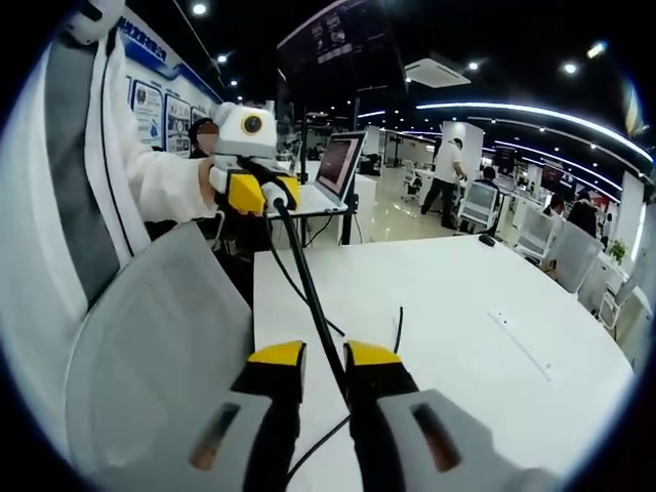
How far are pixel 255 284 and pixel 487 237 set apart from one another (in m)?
1.076

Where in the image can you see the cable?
(312, 298)

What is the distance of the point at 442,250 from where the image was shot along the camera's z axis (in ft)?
2.531

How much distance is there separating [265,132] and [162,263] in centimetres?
23.1

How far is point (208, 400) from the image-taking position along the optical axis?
0.209 metres

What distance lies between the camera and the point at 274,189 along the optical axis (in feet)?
0.552

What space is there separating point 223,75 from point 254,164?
431.2 centimetres

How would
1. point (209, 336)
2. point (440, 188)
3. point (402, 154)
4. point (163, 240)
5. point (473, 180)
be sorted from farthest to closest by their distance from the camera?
point (402, 154) → point (440, 188) → point (473, 180) → point (209, 336) → point (163, 240)

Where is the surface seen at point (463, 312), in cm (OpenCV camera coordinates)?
(34.9, 16.7, 45.9)

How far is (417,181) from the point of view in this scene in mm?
4214

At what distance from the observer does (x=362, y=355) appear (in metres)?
0.091

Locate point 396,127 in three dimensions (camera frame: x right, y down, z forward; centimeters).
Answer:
(184.1, -324.0, 500.1)

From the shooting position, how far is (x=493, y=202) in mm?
2050

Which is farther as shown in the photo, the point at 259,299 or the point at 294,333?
the point at 259,299

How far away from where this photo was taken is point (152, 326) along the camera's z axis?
7.31 inches

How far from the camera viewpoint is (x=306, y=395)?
0.283 m

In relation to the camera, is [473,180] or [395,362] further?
[473,180]

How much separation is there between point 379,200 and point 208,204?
4455 millimetres
